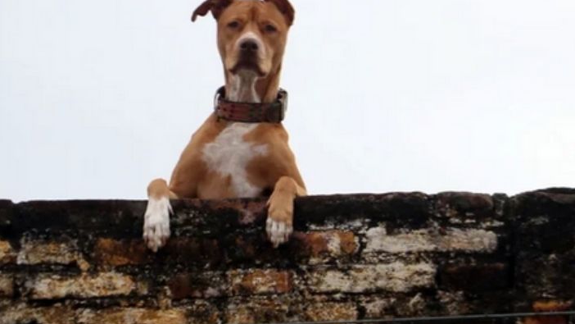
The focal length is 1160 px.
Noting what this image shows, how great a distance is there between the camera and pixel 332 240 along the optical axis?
433cm

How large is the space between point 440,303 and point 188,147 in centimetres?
189

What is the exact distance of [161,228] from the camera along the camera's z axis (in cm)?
430

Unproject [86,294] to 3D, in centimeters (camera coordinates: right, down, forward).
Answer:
(-74, 49, 430)

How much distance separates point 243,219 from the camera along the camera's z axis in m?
4.38

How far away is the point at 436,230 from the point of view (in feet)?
14.1

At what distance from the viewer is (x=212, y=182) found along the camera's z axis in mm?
5562

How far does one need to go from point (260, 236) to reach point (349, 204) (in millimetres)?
356

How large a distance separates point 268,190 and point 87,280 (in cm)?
141

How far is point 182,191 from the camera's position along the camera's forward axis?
5607 mm

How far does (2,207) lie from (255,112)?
62.0 inches

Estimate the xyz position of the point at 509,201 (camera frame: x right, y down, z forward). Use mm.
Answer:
(827, 146, 4318)

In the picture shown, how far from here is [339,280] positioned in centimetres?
427

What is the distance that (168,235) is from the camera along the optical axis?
4323 millimetres

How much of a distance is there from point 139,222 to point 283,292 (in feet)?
2.00

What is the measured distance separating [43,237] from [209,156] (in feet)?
4.42

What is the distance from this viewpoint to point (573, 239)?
4.24 m

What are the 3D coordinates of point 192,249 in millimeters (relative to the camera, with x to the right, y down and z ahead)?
(-356, 327, 4351)
